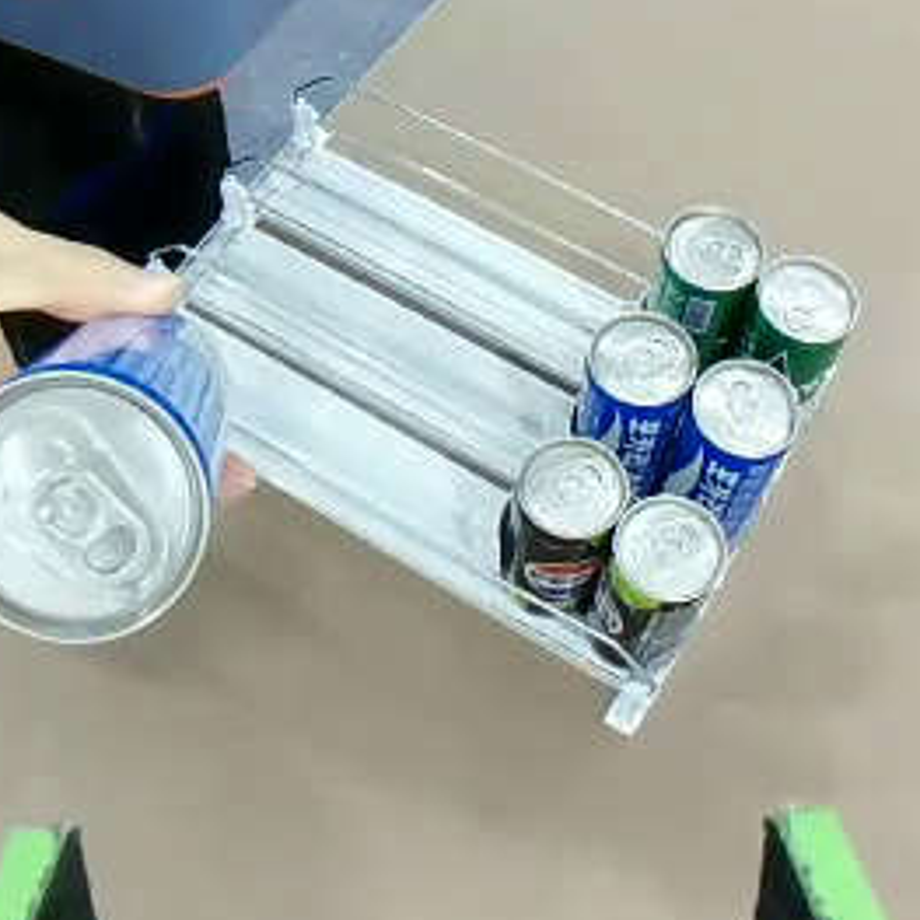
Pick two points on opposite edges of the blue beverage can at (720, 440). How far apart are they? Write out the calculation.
True size ≈ 4.7 cm
Endpoints: (686, 426), (780, 464)
Size in pixels = √((780 − 686)² + (464 − 426)²) = 101 px
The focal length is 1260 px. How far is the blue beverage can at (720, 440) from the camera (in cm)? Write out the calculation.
Depth = focal length × true size / size in pixels = 1260 × 4.7 / 101 = 58.6 cm
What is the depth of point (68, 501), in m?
0.320
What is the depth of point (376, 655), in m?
0.664
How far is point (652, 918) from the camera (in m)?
0.602
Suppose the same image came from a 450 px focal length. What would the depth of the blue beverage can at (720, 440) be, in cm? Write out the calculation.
Depth = focal length × true size / size in pixels = 450 × 4.7 / 101 = 20.9 cm
